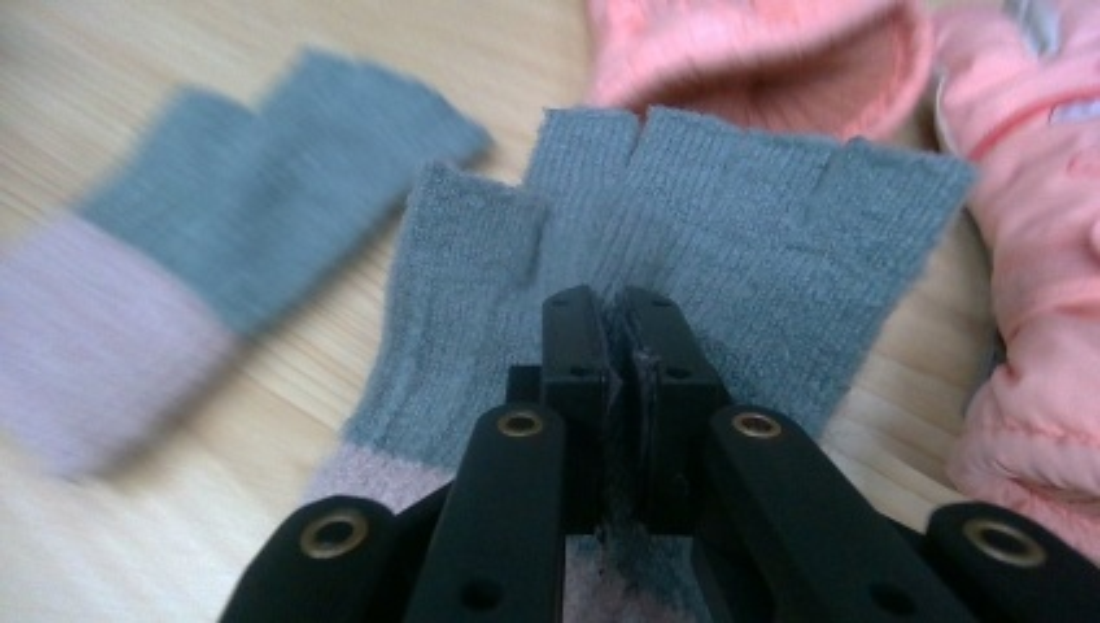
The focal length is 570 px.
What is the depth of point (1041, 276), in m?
0.124
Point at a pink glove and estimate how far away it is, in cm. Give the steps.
Pixel: (847, 55)
Opposite edges: (595, 68), (927, 68)
Apparent span = 927 - 595 = 332 px
Actual span ≈ 9.3 cm
Depth = focal length * actual span / apparent span = 570 * 9.3 / 332 = 16.0 cm
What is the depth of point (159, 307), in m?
0.153
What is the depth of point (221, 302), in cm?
15.7
